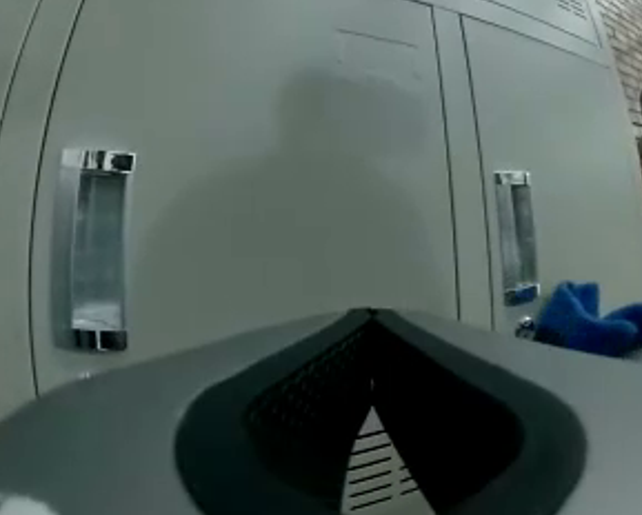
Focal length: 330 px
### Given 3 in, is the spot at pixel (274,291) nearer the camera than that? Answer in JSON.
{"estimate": false}

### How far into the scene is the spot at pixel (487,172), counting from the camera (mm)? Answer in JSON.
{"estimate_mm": 237}

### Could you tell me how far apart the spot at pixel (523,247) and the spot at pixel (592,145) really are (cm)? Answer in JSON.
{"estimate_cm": 16.6}

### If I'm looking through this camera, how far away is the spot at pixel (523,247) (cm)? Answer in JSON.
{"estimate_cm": 24.8}

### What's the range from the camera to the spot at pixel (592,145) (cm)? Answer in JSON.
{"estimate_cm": 27.5}

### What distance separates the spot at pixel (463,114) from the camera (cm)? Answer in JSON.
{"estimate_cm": 23.0}

